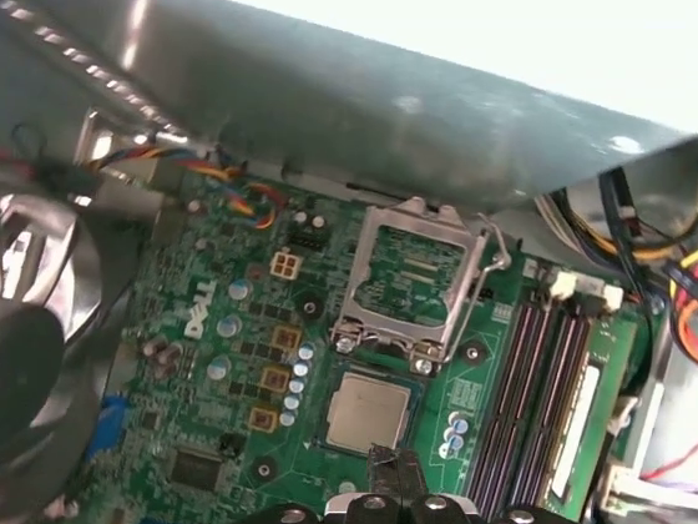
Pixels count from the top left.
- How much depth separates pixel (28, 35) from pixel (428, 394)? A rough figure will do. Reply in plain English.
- Pixel (428, 394) is 9 cm farther back.
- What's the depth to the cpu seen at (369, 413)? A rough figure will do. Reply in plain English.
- Somewhere near 21 cm.
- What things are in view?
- A green Dell motherboard, a processor, an open metal socket frame, memory slots, colored cables, a metal case and a dark gripper are in view.
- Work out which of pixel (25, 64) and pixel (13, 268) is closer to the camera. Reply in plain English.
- That's pixel (25, 64).
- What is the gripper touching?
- The gripper's tip is at the lower edge of the square metal-topped processor, but it is unclear whether it is touching it.
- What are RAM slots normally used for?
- They hold memory modules and connect them to the computer.
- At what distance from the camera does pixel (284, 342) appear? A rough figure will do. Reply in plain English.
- Maybe 21 cm.
